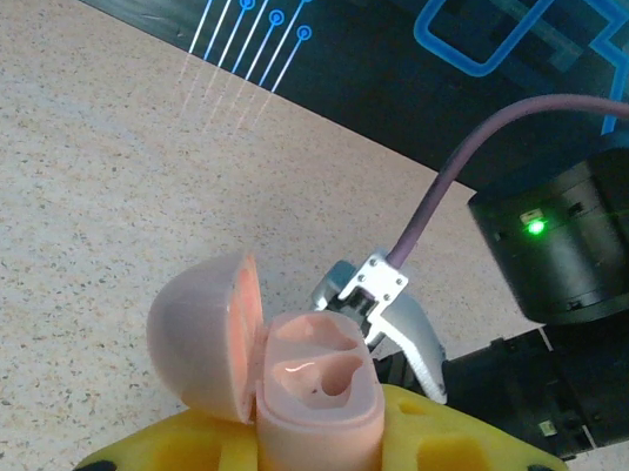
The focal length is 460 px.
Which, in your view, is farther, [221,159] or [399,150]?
[399,150]

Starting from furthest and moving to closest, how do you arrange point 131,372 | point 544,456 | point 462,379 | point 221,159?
point 221,159
point 131,372
point 462,379
point 544,456

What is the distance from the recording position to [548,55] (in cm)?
59.4

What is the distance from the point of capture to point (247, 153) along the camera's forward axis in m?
0.48

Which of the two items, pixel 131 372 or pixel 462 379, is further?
pixel 131 372

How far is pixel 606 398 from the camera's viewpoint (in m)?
0.18

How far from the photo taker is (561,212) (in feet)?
0.57

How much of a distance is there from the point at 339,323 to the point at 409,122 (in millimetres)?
602

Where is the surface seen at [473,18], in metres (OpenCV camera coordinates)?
(0.191, -0.262, 0.553)

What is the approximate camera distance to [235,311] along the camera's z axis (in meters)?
0.07

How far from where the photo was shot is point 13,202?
0.996 feet

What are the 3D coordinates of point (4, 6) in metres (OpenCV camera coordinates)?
(-0.293, -0.216, 0.431)

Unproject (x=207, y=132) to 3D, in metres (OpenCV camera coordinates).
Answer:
(-0.109, -0.105, 0.468)

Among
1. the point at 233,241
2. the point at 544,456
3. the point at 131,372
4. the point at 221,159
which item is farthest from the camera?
the point at 221,159

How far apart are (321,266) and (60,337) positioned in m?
0.23

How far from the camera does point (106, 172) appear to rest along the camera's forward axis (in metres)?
0.36

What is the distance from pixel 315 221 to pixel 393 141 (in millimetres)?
261

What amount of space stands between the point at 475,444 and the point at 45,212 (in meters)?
0.33

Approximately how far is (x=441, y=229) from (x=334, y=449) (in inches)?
21.95

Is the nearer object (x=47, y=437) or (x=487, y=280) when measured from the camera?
(x=47, y=437)

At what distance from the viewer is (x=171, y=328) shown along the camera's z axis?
6.5cm

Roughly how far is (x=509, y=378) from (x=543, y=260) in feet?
0.20

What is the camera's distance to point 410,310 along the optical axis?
8.93 inches
